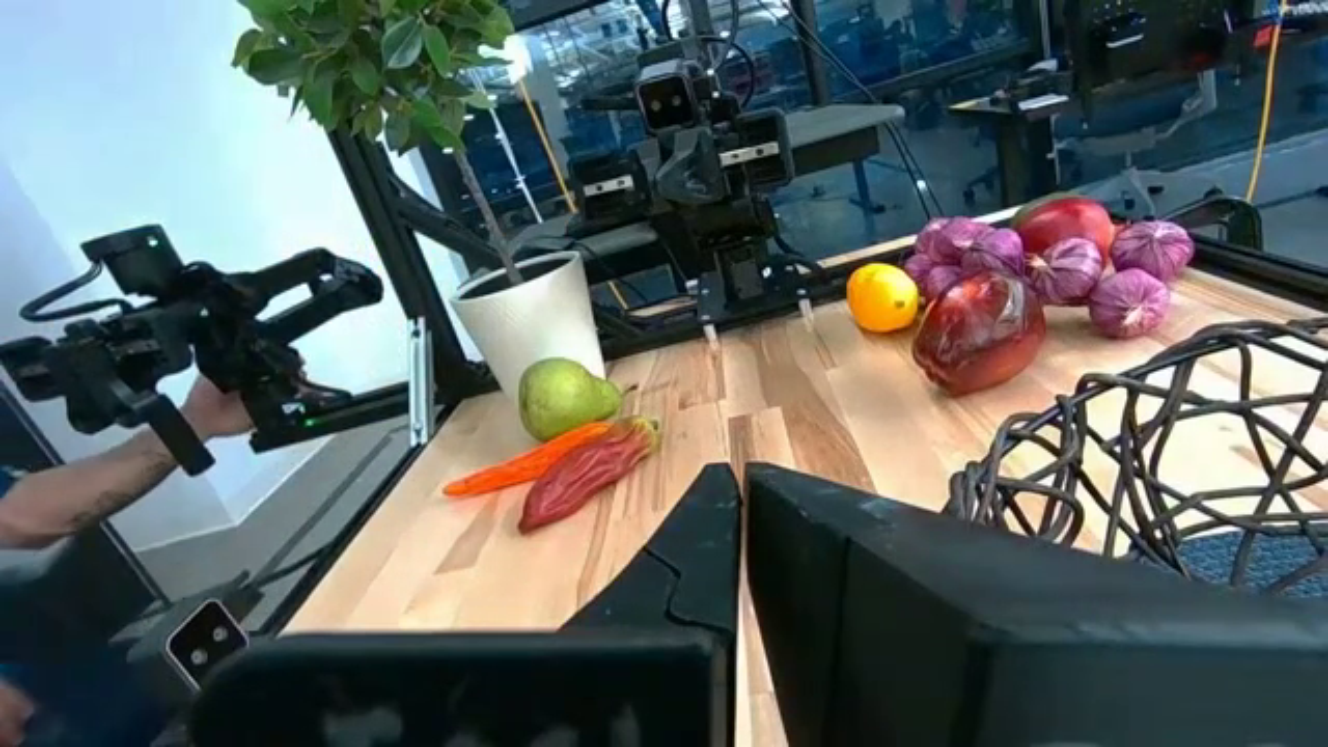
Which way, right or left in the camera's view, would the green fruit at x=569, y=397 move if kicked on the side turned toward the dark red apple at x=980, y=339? left
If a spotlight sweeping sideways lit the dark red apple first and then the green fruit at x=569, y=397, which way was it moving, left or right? left
